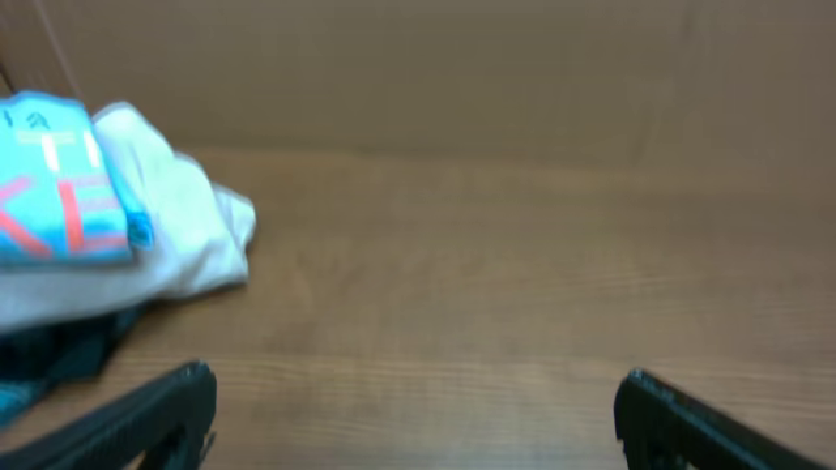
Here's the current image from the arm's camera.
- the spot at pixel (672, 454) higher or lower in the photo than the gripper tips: lower
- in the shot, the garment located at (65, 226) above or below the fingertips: above
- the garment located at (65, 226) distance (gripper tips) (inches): 10
